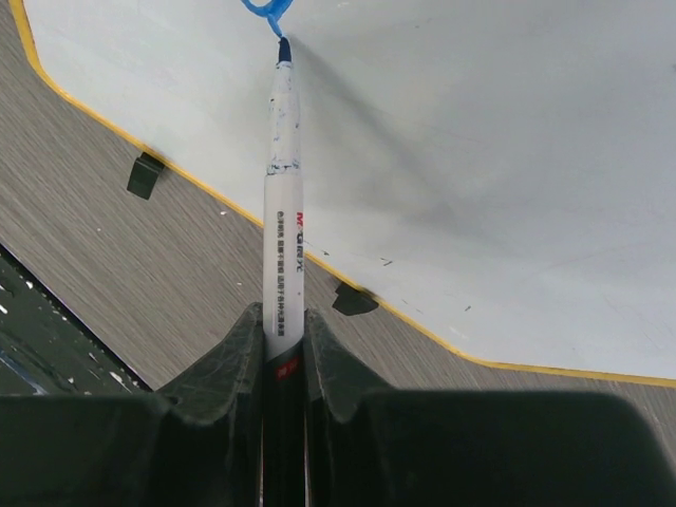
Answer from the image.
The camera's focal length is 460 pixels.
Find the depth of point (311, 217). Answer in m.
The depth is 0.217 m.
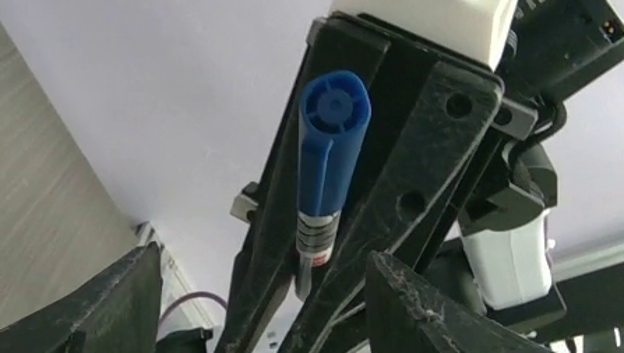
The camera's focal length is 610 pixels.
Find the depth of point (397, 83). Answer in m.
The depth is 0.195 m.
